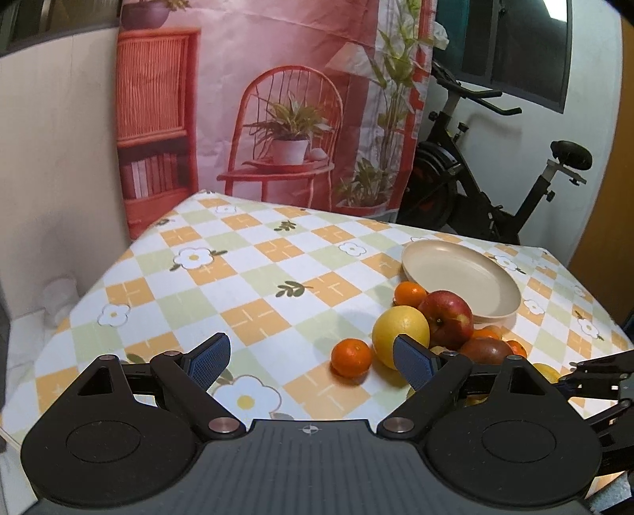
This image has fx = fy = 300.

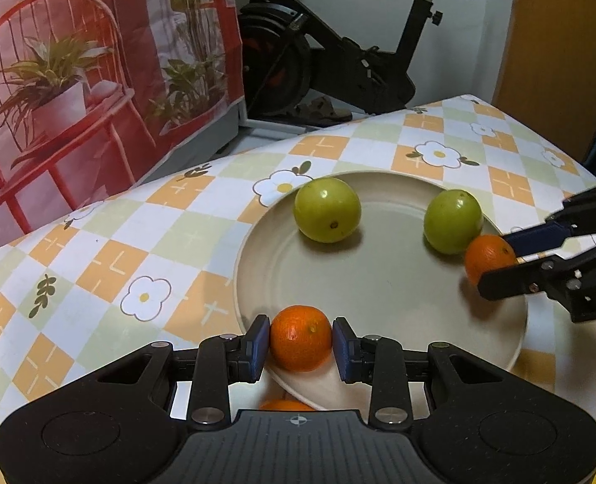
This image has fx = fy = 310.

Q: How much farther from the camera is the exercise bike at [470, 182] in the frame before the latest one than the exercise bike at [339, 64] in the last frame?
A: 0.207m
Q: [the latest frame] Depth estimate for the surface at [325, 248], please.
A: 0.230m
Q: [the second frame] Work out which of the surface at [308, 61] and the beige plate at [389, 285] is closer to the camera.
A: the beige plate at [389, 285]
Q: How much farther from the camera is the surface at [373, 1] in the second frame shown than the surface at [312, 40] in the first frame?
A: 0.236m
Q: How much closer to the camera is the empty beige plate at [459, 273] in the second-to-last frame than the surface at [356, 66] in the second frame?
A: 0.487m
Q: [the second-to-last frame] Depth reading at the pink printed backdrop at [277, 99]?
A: 0.786m
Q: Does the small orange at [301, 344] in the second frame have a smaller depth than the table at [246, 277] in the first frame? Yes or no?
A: yes
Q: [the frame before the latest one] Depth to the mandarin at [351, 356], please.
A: 0.249m
